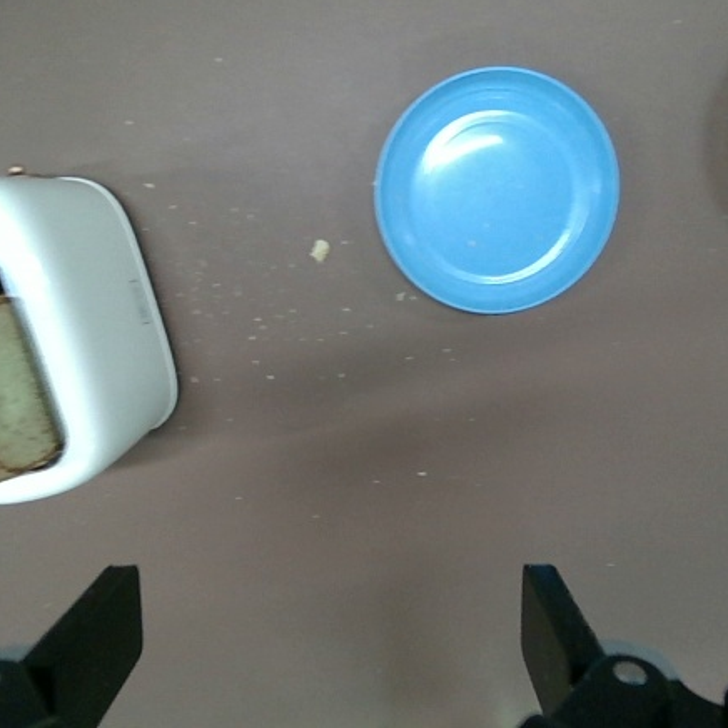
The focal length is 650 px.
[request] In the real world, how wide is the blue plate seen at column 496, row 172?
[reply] 20.0 centimetres
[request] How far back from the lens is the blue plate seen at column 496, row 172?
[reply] 54.2 centimetres
